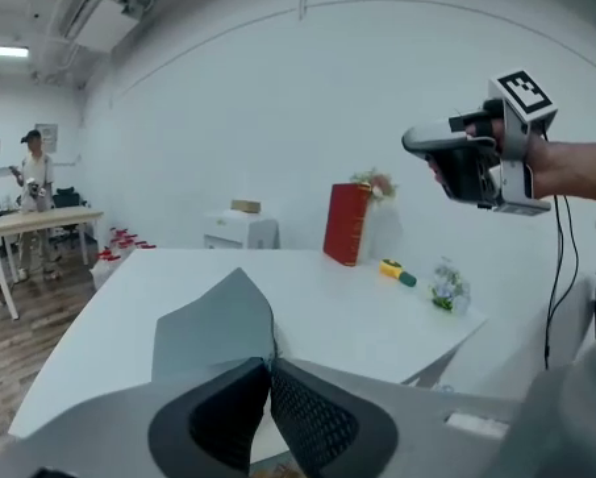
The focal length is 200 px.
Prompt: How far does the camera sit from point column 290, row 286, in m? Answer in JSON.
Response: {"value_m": 0.465}

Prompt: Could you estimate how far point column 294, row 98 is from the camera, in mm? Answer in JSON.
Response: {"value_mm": 981}

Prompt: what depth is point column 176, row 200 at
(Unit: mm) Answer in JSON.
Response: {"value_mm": 1416}

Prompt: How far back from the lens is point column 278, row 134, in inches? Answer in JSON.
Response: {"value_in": 41.2}

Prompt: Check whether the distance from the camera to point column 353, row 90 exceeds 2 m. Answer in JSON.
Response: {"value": false}

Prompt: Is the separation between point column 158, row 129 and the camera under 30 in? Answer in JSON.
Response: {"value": false}

